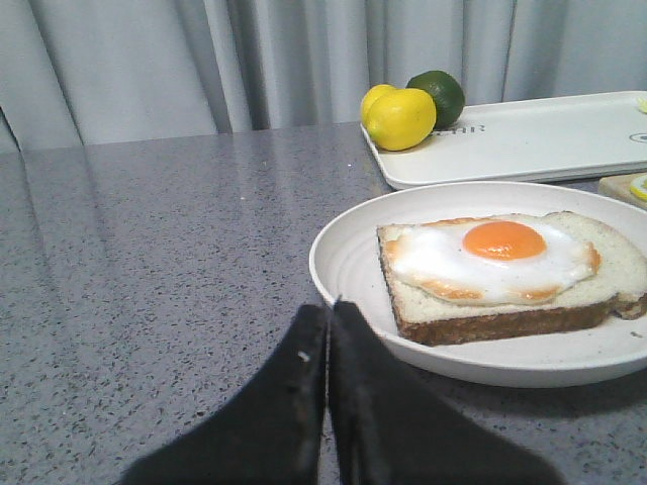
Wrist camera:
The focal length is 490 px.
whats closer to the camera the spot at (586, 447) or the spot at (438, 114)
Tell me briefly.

The nearer one is the spot at (586, 447).

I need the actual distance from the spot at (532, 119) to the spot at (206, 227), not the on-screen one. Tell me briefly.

approx 16.4 in

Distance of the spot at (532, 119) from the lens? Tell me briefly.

It's 23.5 in away.

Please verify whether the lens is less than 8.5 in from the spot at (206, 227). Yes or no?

no

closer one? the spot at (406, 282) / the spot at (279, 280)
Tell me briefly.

Looks like the spot at (406, 282).

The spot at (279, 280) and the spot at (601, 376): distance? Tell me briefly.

~7.1 in

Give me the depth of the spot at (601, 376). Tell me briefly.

Looks like 7.4 in.

